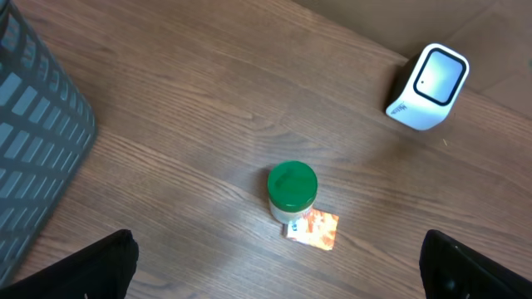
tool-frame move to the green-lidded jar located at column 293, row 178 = right 3.4 cm / down 11.8 cm / forward 23.1 cm
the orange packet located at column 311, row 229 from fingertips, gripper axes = right 6.7 cm / down 21.3 cm / forward 24.0 cm
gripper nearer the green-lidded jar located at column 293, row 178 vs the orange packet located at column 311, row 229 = the green-lidded jar
